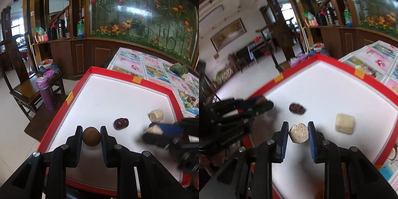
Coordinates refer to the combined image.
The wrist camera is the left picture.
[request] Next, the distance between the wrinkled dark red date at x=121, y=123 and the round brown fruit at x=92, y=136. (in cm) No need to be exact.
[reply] 6 cm
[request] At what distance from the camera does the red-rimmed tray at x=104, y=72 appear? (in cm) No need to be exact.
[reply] 26 cm
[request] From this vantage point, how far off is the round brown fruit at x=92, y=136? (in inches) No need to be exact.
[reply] 4 in
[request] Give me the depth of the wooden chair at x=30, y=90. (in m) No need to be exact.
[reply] 0.64 m
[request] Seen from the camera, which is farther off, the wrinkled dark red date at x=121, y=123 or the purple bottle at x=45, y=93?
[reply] The purple bottle
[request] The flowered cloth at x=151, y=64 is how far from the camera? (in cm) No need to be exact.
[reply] 47 cm
